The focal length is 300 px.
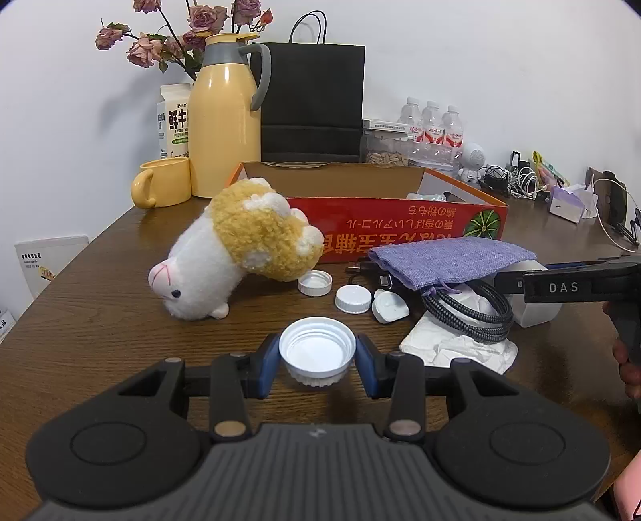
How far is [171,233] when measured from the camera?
36.9 cm

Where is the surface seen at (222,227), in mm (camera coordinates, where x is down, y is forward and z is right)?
(-26, 186, -62)

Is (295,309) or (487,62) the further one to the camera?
(487,62)

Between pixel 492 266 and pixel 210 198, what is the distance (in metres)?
0.46

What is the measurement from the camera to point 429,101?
2.288 feet

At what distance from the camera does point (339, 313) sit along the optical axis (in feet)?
0.77

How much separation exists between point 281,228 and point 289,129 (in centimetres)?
49.0

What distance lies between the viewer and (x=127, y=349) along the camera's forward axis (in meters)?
0.18

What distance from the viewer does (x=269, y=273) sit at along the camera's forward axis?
0.22 metres

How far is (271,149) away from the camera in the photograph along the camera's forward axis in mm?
620

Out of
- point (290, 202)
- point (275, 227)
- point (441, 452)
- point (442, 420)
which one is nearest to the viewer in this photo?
point (441, 452)

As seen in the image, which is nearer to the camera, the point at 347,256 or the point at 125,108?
the point at 347,256

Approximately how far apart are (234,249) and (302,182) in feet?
1.05

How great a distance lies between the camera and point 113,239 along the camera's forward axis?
349 mm

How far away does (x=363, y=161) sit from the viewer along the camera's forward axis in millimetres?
668

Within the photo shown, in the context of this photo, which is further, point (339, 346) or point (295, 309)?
point (295, 309)

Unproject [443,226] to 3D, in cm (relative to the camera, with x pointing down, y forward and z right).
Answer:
(-4.5, 30.3, 13.5)

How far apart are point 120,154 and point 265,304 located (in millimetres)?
739

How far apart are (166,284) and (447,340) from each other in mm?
193

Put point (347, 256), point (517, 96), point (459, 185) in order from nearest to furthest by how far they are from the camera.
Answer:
point (347, 256) < point (459, 185) < point (517, 96)

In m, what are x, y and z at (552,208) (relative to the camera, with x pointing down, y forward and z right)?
(-0.161, 0.615, 0.630)

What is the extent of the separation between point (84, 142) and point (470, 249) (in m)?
0.96

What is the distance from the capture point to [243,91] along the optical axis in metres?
0.44
